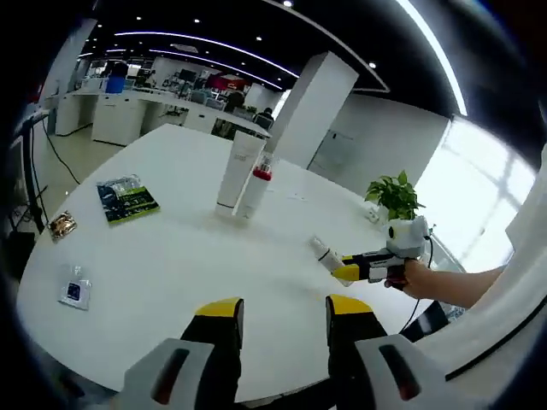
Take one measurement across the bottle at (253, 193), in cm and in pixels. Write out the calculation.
Real span ~ 14.4 cm
Opposite edges: (243, 217), (270, 154)
Span in the image = sqrt((270 - 243)**2 + (217 - 154)**2) = 69 px
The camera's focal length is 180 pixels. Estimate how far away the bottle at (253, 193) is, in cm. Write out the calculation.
Depth = focal length * real span / span in the image = 180 * 14.4 / 69 = 37.6 cm
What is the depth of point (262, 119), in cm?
374.7
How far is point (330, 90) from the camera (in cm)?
230.8
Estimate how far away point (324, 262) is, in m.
0.31
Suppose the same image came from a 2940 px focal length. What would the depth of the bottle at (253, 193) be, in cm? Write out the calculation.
Depth = focal length * real span / span in the image = 2940 * 14.4 / 69 = 613.6 cm
